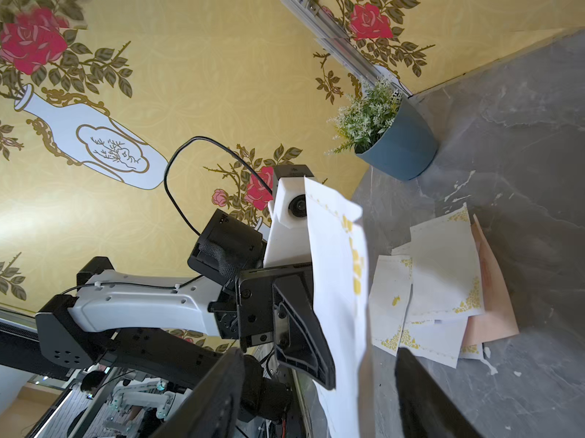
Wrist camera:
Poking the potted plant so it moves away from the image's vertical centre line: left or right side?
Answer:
left
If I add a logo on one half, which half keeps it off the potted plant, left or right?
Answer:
left
